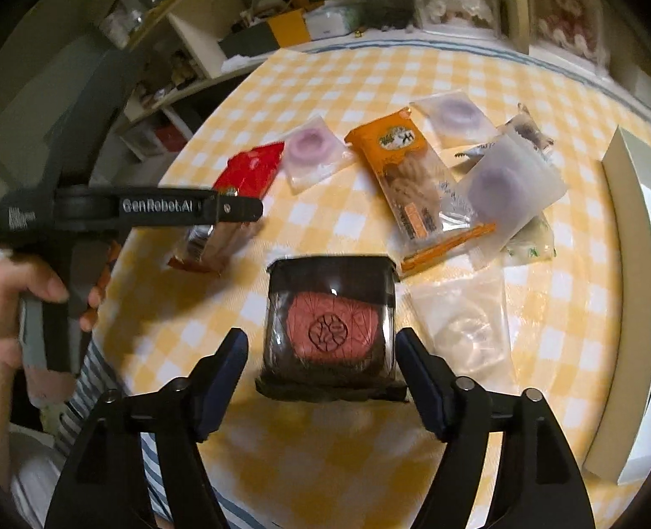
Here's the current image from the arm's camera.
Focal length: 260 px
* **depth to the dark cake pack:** 12 cm
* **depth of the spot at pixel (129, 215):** 7 cm
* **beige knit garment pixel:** Not in this picture
